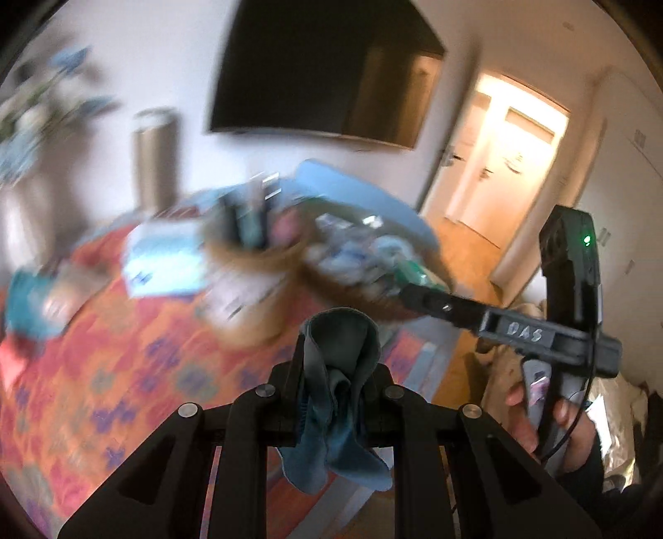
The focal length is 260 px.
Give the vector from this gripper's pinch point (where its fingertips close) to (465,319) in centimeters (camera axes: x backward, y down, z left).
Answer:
(-0.5, -0.9, -8.2)

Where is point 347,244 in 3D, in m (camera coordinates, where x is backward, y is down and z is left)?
(-0.278, -0.036, -0.020)

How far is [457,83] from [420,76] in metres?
0.79

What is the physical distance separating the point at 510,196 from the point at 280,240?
3.90 meters

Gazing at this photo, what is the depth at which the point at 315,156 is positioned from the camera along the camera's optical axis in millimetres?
715

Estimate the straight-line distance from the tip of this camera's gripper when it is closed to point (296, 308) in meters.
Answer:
0.18

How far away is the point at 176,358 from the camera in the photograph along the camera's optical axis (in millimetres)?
212

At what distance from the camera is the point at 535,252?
66.57 inches

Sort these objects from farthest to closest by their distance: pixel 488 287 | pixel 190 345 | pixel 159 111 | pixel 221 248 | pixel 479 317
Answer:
pixel 488 287 → pixel 159 111 → pixel 190 345 → pixel 221 248 → pixel 479 317

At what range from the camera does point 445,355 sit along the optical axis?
316 millimetres

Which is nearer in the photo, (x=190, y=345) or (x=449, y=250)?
(x=190, y=345)

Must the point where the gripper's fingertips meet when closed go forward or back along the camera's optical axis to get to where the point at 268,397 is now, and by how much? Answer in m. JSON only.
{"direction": "back", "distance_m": 0.057}

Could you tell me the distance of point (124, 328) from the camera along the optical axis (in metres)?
0.21

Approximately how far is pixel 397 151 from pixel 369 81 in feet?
2.04

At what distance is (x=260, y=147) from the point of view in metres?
0.55

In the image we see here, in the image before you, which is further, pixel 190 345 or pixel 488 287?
pixel 488 287

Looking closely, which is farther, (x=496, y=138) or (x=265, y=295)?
(x=496, y=138)

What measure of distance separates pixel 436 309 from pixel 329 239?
187 mm

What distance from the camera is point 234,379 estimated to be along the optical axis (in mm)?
217

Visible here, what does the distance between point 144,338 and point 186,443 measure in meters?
0.23

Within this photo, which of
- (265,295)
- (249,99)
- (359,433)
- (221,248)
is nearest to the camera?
(359,433)

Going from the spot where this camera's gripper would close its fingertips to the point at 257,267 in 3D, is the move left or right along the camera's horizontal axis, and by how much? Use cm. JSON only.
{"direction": "left", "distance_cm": 5.3}

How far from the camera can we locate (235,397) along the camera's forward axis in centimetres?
20.4

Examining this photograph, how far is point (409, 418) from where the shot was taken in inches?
2.54

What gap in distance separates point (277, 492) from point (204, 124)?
576mm

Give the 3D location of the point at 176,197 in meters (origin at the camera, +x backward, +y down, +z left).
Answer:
(-0.445, -0.166, 0.317)

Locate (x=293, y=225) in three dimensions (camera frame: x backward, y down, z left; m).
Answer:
(-0.209, -0.043, 0.029)
